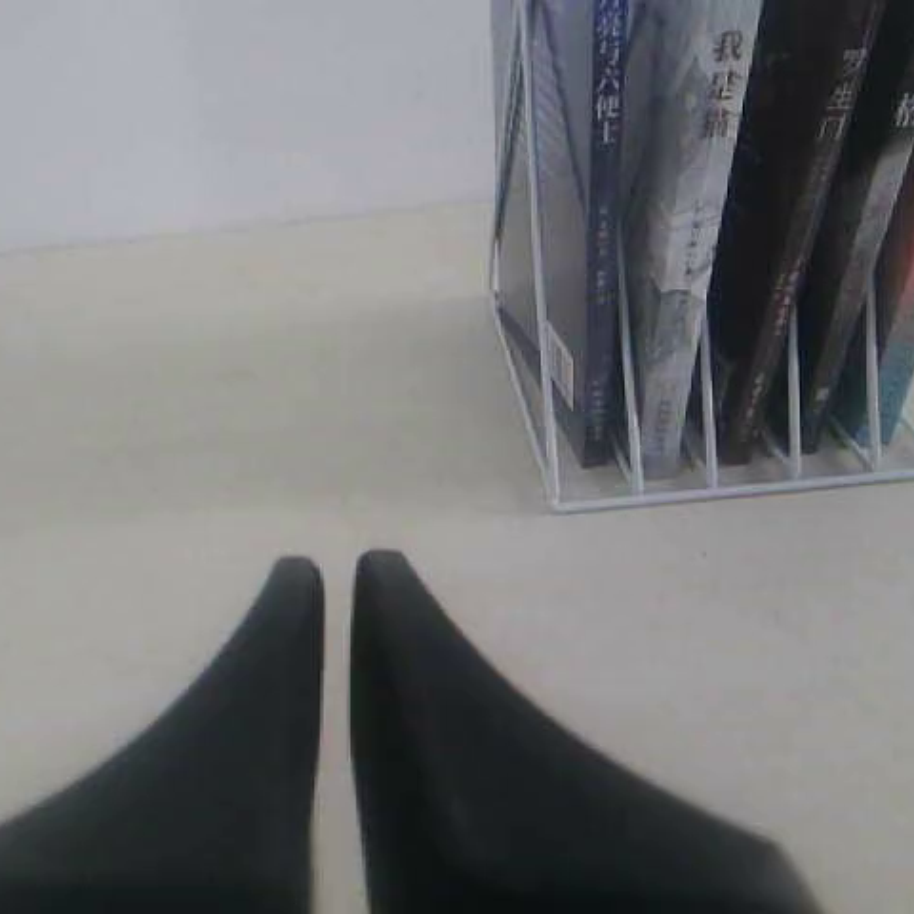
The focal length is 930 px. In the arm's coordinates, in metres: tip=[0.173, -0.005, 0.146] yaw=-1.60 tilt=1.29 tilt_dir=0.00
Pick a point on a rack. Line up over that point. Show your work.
Rack: at (722, 486)
Spot straight below the gripper: below the picture
Gap right in the picture ≈ 0.142 m
Gap up in the picture ≈ 0.223 m
Picture right, in the arm's axes = (cos(yaw), sin(yaw)) = (cos(-1.60), sin(-1.60)) = (-0.029, -1.000)
Picture up, in the arm's axes = (-sin(yaw), cos(yaw)) = (1.000, -0.029)
Move = gap right * picture right + gap up * picture up = 0.142 * (-0.029, -1.000) + 0.223 * (1.000, -0.029) = (0.219, -0.148) m
Goal = tip + move = (0.173, -0.005) + (0.219, -0.148) = (0.392, -0.153) m
Distance to move = sqrt(0.219^2 + (-0.148)^2) = 0.264 m
Lined up already (within 0.02 m)? 0.264 >= 0.02, so no
